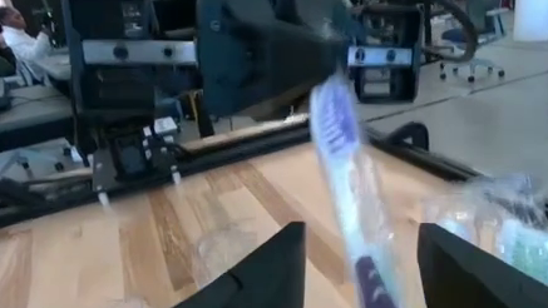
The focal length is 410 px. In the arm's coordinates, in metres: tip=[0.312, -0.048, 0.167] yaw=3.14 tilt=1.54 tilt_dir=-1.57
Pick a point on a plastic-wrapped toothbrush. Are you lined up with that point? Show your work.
Plastic-wrapped toothbrush: at (344, 160)
Where the gripper would land if lowered straight down: below the image
Gap right in the image ≈ -0.002 m
Gap up in the image ≈ 0.029 m
Image right, in the arm's axes = (cos(yaw), sin(yaw)) = (cos(3.14), sin(3.14)) = (-1.000, 0.002)
Image up, in the arm's axes = (-sin(yaw), cos(yaw)) = (-0.002, -1.000)
Move = gap right * image right + gap up * image up = -0.002 * (-1.000, 0.002) + 0.029 * (-0.002, -1.000) = (0.002, -0.029) m
New position = tip + move = (0.312, -0.048) + (0.002, -0.029) = (0.314, -0.077) m
Length of the move = sqrt(0.002^2 + (-0.029)^2) = 0.029 m
Lined up (within 0.02 m)? 0.029 >= 0.02, so no
